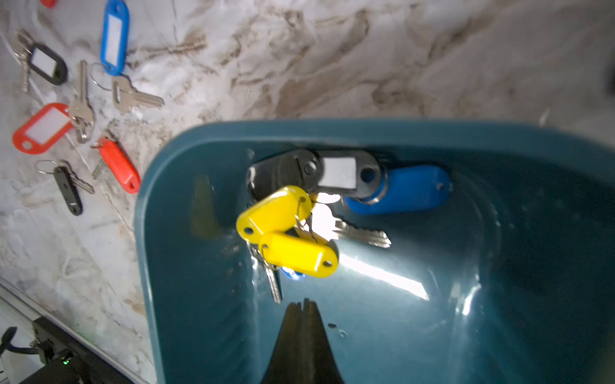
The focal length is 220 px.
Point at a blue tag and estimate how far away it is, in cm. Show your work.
Position in the image: (405, 189)
Opposite edges: (394, 169), (400, 212)
Size in the image = √((400 − 394)² + (212 − 169)²) = 43 px
Real size ≈ 2.0 cm
Depth = focal length × real size ÷ size in the image = 220 × 2.0 ÷ 43 = 10.2 cm
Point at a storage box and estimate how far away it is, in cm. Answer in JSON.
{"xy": [199, 300], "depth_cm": 12.2}
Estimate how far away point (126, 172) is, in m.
0.182
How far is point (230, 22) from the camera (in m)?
0.127
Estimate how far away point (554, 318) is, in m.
0.073
